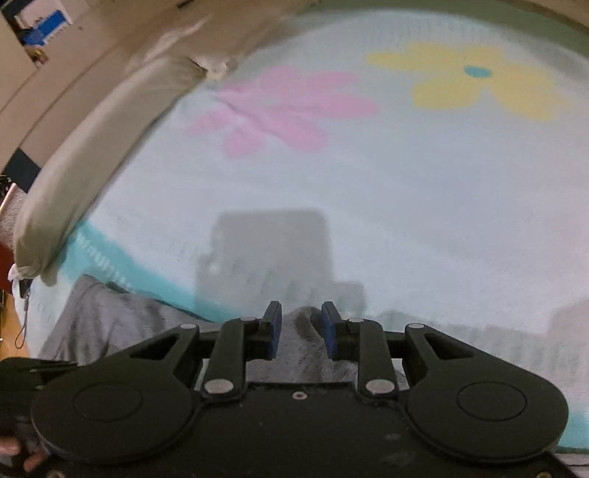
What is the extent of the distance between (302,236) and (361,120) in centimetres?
14.1

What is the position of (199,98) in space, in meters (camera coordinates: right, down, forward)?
(-0.179, -0.254, 0.399)

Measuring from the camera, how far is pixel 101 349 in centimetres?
20.6

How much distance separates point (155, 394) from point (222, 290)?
155 millimetres

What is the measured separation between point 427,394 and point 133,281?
0.276 metres

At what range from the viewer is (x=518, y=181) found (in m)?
0.172

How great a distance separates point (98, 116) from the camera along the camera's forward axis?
1.160 ft

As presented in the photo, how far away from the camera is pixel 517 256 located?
14.9 centimetres

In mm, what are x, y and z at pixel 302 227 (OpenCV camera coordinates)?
(0, -14, 210)

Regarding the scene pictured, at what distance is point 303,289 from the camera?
0.186 metres

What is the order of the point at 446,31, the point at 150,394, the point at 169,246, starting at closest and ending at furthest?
1. the point at 150,394
2. the point at 169,246
3. the point at 446,31

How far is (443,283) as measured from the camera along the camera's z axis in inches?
6.30

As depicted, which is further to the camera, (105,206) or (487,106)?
(105,206)

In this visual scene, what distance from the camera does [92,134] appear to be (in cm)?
35.0

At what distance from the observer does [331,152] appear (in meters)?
0.242

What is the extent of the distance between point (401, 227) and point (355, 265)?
4.3 cm

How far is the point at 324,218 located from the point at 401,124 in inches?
5.01

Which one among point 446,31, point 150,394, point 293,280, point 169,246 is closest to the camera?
point 150,394

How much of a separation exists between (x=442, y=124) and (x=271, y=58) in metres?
0.332

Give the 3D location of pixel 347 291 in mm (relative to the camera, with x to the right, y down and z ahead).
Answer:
(29, 30, 178)

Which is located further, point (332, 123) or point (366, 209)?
point (332, 123)

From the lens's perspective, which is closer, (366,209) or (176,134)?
(366,209)

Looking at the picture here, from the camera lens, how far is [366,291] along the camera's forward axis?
6.85 inches
